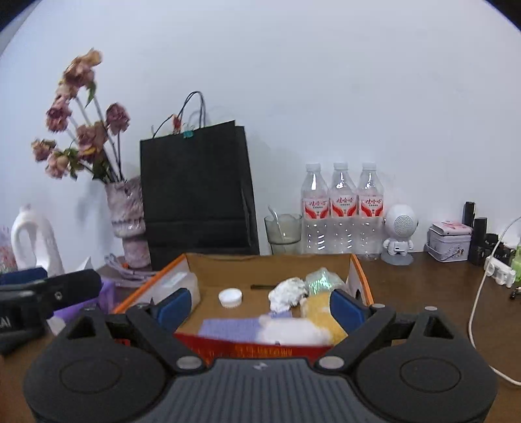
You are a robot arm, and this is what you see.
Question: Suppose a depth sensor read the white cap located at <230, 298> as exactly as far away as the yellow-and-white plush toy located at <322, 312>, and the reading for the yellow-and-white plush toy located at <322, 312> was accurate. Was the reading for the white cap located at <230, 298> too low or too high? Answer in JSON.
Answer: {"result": "too low"}

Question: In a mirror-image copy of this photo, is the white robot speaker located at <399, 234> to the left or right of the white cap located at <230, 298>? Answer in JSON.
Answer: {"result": "left"}

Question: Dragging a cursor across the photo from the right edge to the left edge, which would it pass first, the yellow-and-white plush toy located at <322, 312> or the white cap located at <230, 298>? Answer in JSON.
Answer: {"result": "the yellow-and-white plush toy"}

